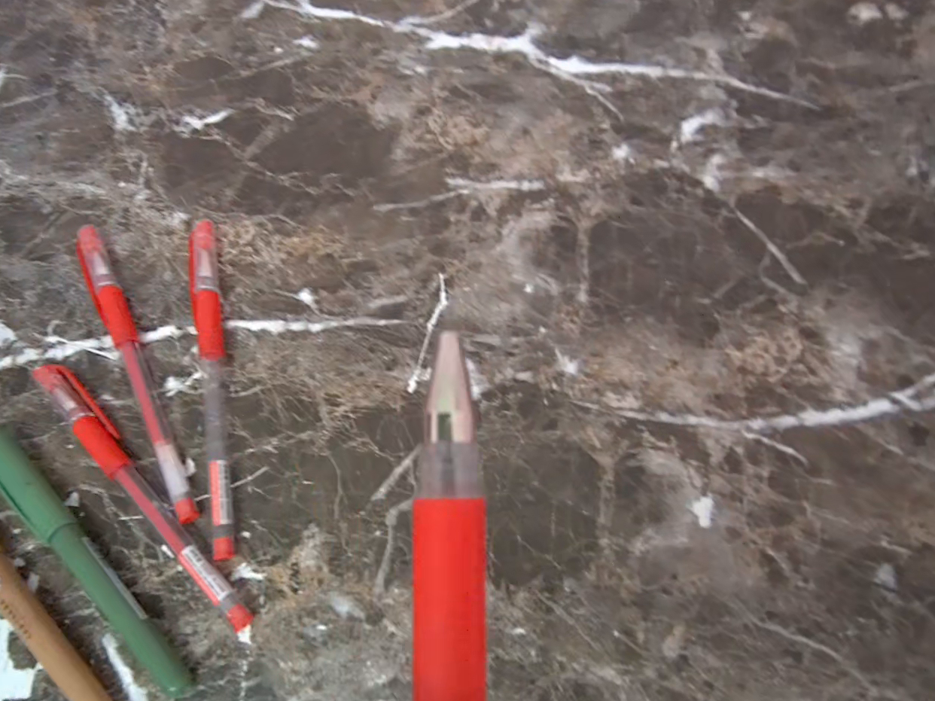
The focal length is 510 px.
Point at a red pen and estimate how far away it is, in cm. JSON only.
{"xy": [108, 297], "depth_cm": 23.8}
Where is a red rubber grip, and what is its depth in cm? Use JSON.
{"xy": [434, 681], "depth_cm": 6.9}
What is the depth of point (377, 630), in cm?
20.1
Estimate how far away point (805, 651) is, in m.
0.188
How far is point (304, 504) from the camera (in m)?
0.215
